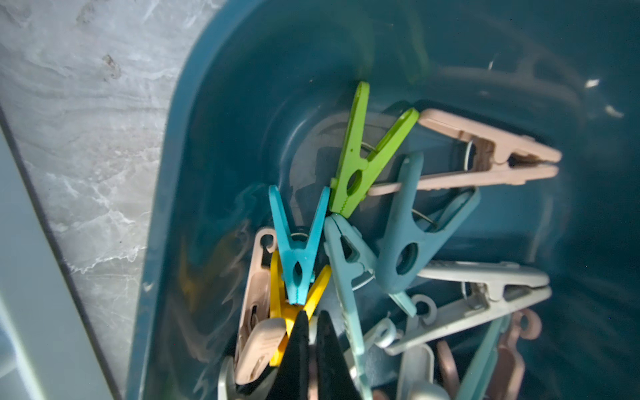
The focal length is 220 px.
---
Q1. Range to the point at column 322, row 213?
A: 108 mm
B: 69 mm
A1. A: 108 mm

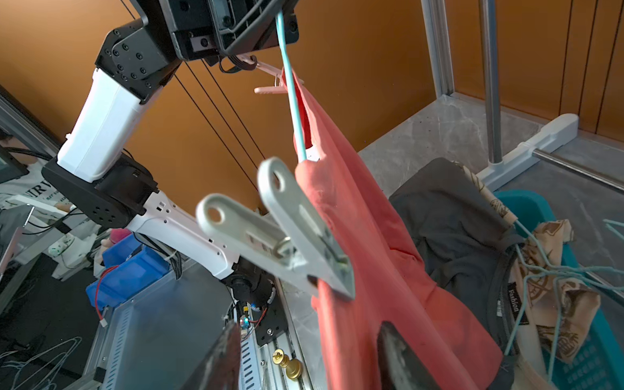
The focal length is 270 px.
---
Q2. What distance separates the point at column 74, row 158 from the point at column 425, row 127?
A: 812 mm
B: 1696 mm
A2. A: 812 mm

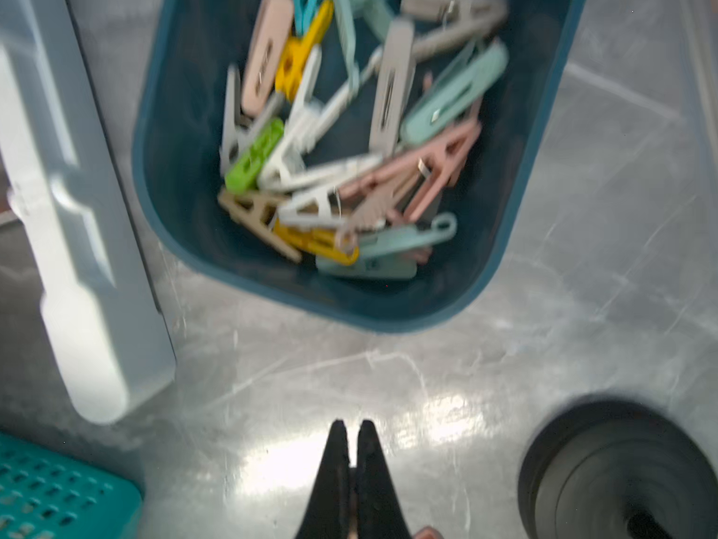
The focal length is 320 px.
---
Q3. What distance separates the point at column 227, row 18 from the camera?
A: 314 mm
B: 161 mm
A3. B: 161 mm

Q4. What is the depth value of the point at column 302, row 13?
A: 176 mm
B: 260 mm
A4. A: 176 mm

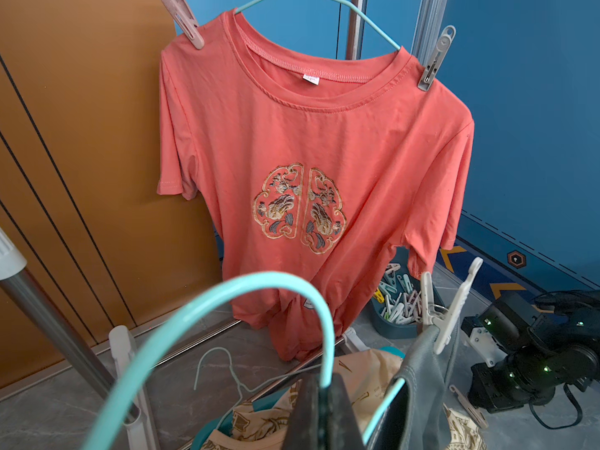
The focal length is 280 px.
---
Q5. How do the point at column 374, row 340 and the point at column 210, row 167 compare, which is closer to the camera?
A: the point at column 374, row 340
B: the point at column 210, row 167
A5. B: the point at column 210, row 167

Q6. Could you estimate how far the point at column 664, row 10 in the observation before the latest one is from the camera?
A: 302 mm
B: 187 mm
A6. B: 187 mm

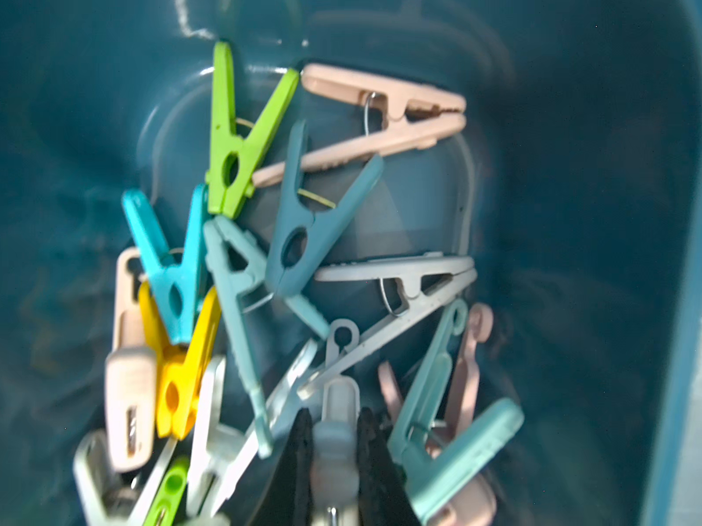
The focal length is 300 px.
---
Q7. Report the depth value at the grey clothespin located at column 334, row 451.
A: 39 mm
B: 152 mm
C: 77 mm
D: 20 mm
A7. C: 77 mm

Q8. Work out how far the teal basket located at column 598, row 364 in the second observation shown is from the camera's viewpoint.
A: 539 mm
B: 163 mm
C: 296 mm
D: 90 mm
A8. C: 296 mm

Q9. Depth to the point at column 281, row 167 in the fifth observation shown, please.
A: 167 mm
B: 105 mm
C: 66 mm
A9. B: 105 mm

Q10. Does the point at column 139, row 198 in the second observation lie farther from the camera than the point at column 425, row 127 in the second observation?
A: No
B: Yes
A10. A: No

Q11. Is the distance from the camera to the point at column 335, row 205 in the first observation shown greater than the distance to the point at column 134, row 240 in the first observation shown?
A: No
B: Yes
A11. A: No

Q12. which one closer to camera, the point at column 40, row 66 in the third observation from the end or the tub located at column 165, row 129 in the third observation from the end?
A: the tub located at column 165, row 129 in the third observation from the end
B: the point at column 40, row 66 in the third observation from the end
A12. A: the tub located at column 165, row 129 in the third observation from the end

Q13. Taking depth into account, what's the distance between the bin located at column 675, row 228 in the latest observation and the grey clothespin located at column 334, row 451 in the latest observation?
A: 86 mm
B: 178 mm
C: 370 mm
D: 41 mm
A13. A: 86 mm

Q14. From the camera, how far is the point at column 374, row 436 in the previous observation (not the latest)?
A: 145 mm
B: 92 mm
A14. B: 92 mm

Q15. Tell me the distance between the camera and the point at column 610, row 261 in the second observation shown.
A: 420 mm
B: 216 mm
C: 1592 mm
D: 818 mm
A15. A: 420 mm

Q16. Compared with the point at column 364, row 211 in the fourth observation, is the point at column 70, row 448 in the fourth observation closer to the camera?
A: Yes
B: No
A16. B: No

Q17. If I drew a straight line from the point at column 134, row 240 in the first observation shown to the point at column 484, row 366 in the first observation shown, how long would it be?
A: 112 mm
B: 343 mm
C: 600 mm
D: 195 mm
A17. D: 195 mm

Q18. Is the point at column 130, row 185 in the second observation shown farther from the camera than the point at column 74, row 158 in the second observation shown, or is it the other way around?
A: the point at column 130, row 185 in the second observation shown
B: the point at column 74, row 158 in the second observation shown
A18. A: the point at column 130, row 185 in the second observation shown

